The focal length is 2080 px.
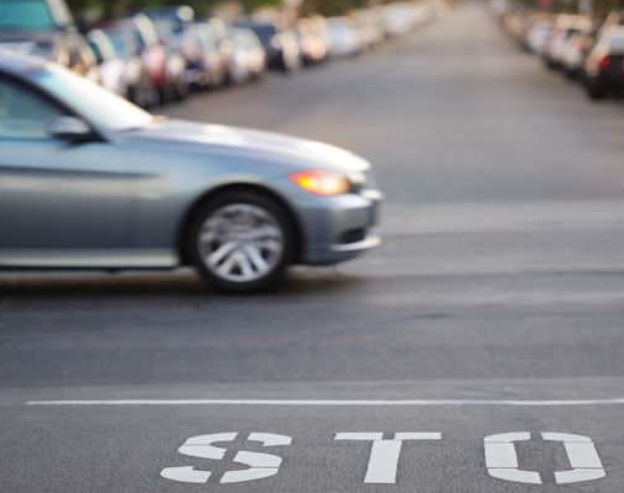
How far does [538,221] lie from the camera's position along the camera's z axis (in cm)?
1685

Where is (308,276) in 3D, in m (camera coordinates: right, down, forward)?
(-0.02, 0.20, 13.60)

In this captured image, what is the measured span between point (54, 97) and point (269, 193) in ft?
4.75

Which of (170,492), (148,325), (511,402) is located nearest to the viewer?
(170,492)

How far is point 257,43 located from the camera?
57.6m

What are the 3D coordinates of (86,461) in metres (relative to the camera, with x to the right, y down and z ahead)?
(-0.84, 0.81, 7.82)

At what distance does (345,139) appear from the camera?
29122mm

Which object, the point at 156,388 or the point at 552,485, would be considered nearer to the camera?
the point at 552,485

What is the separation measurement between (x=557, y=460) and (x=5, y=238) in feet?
18.4

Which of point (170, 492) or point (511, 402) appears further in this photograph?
point (511, 402)

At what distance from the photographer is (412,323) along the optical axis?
11.5m

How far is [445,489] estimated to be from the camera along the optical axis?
724 centimetres

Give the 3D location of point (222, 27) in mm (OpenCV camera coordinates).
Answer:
(-2289, -5636, 53507)

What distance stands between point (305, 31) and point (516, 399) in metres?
63.5

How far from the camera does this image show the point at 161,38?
44219 mm

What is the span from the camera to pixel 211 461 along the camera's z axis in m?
7.80

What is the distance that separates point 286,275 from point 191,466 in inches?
235

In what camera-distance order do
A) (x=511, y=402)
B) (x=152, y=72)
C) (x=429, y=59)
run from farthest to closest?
(x=429, y=59) → (x=152, y=72) → (x=511, y=402)

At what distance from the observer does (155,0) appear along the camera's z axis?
69.4 m

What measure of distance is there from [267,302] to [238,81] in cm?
4113

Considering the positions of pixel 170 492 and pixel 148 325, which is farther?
pixel 148 325

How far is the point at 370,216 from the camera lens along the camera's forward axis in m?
13.0

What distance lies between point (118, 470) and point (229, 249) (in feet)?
16.4
